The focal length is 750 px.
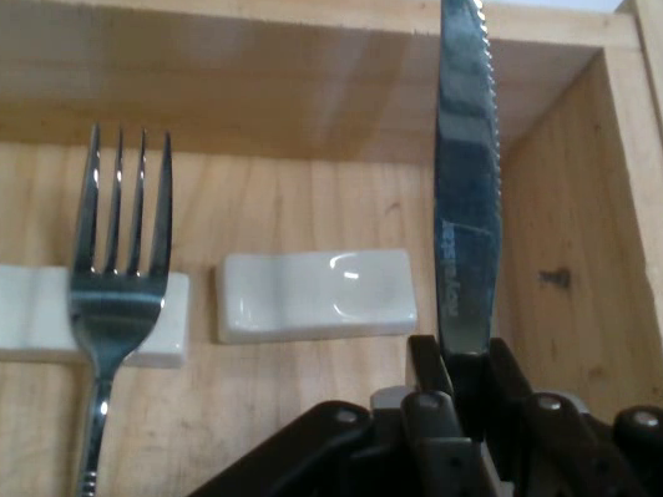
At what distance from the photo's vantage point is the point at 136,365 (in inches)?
10.72

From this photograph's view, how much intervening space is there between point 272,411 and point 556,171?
14.0cm

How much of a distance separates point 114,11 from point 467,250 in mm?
138

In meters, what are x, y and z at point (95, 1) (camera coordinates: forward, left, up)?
(0.231, 0.072, 0.075)

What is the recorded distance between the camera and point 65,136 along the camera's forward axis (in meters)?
0.295

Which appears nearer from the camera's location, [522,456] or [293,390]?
[522,456]

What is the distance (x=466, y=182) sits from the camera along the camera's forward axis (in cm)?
17.1

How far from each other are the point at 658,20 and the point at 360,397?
0.558ft

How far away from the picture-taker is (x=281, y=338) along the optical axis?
0.282 metres

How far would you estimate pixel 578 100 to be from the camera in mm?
272

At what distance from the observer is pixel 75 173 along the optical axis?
29.9 centimetres

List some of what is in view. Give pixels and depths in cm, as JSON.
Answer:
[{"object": "steel knife", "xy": [466, 171], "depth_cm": 17.1}, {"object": "fork", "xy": [115, 320], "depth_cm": 25.7}, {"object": "drawer", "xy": [297, 34], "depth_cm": 24.8}]

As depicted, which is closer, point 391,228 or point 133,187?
point 133,187

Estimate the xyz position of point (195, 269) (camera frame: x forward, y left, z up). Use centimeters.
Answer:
(29.3, 5.3, -0.8)

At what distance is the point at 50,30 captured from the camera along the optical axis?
241 millimetres

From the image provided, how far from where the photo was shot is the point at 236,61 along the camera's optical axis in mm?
259

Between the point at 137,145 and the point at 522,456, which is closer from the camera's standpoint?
the point at 522,456

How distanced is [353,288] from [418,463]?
6.76 inches
